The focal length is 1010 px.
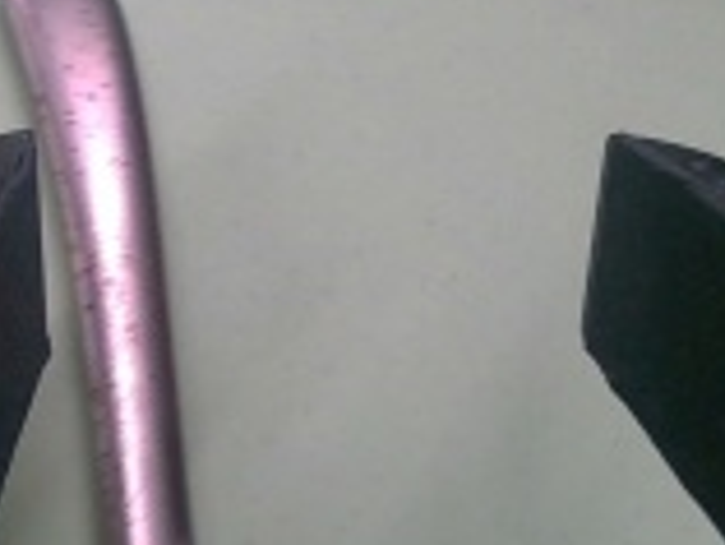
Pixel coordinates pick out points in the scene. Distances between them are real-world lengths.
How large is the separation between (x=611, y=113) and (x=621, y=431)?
0.201ft

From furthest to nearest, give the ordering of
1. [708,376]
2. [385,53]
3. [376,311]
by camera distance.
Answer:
1. [385,53]
2. [376,311]
3. [708,376]

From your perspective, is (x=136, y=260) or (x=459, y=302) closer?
(x=136, y=260)

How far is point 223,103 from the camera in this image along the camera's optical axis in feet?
0.511

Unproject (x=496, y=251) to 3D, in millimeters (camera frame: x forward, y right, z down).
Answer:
(166, 21, -4)

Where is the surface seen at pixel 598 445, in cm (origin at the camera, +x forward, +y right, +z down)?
(15.9, 3.4, 2.6)

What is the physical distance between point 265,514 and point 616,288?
5.7 centimetres

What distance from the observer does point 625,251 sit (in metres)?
0.100

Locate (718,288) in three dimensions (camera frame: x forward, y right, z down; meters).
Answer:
(0.087, 0.028, 0.001)

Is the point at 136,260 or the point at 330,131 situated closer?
the point at 136,260

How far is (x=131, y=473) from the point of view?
0.126 m

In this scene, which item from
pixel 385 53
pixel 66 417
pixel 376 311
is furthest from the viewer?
pixel 385 53

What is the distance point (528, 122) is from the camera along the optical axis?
0.594 ft

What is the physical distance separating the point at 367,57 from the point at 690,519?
88mm

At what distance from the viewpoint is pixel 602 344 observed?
10.5 cm

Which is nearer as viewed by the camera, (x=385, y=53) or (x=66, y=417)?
(x=66, y=417)

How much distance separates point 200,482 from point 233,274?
0.030 metres

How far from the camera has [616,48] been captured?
199 mm

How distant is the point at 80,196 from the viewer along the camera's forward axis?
0.455 feet

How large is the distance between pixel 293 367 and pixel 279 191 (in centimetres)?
2.8

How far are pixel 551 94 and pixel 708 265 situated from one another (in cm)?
10.4

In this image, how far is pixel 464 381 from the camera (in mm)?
154

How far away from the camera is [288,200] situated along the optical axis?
0.505ft
